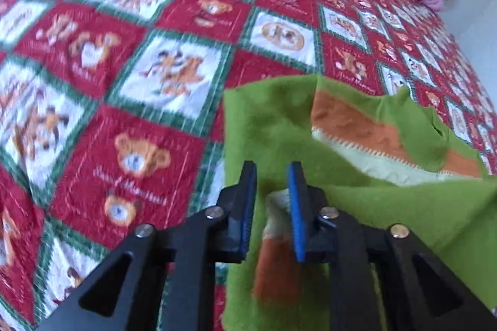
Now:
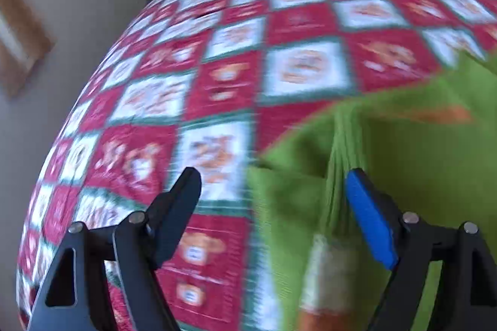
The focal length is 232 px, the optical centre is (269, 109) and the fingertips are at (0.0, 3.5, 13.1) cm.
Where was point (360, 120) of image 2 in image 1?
[327, 93]
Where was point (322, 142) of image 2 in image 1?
[294, 97]
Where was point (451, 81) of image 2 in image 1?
[391, 103]
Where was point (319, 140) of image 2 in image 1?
[292, 94]
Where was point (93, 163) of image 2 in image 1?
[33, 31]
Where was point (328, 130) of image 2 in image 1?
[302, 89]
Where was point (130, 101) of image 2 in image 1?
out of view
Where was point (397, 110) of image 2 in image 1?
[350, 102]
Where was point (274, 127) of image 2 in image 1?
[247, 69]
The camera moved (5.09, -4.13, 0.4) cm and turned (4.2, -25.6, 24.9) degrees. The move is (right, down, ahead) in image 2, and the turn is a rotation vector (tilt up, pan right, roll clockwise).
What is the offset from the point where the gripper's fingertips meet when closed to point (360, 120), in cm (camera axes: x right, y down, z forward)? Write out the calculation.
Match in image 1: (327, 93)
Lens distortion: small
Corrected for the turn = (327, 93) rotated by (-4.2, 25.6, -24.9) degrees = (443, 54)
Parallax in x = 443 - 360 = 83 px
Pixels from centre = 443 - 269 = 174 px
Depth = (focal length * move right - pixels from centre * move ahead) / parallax = (232 * 5.09 - 174 * 0.4) / 83 = (1180.88 - 69.6) / 83 = 1111.28 / 83 = 13.4 cm
Right of the camera ~ 5.6 cm
Down from the camera ~ 0.7 cm
From the fingertips = (right, down, depth) - fingertips = (5.6, 0.7, 13.4) - (0.0, 3.5, 13.1) = (5.6, -2.8, 0.3) cm
Would the fingertips close on that exact spot? no
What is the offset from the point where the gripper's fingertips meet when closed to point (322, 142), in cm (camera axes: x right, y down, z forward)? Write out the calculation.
Match in image 1: (294, 97)
Lens distortion: small
Corrected for the turn = (294, 97) rotated by (-4.2, 25.6, -24.9) degrees = (403, 77)
Parallax in x = 403 - 322 = 81 px
Pixels from centre = 403 - 269 = 134 px
Depth = (focal length * move right - pixels from centre * move ahead) / parallax = (232 * 5.09 - 134 * 0.4) / 81 = (1180.88 - 53.6) / 81 = 1127.28 / 81 = 13.9 cm
Right of the camera = (x - centre x) * depth / focal length = (322 - 269) * 13.9 / 232 = 3.2 cm
Down from the camera = (y - centre y) * depth / focal length = (142 - 109) * 13.9 / 232 = 2.0 cm
From the fingertips = (right, down, depth) - fingertips = (3.2, 2.0, 13.9) - (0.0, 3.5, 13.1) = (3.2, -1.5, 0.8) cm
Would the fingertips close on that exact spot? maybe
